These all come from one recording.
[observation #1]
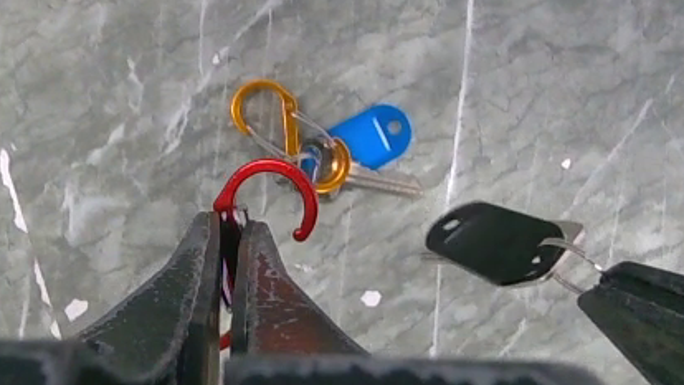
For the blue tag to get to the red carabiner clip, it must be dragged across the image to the left.
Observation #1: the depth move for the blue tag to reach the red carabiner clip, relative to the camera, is closer
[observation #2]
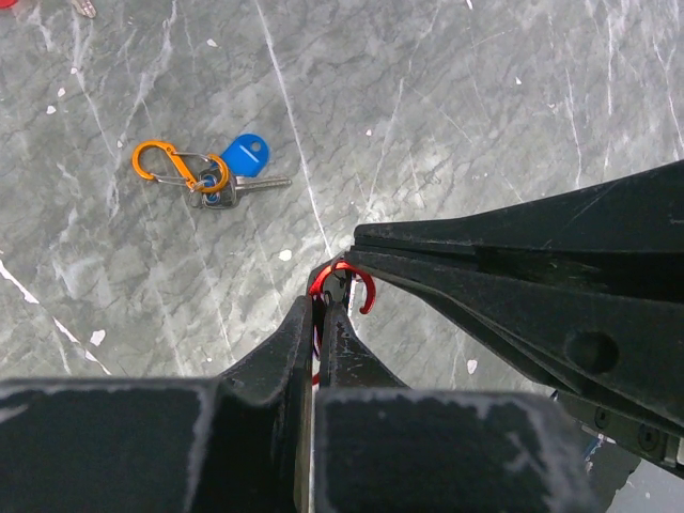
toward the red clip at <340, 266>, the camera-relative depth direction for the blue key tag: closer
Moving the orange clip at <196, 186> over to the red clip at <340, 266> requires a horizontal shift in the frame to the right.
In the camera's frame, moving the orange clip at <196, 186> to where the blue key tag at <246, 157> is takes 0.9 in right, 0.8 in up and 0.7 in forward.
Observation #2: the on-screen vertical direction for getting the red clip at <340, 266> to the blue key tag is up
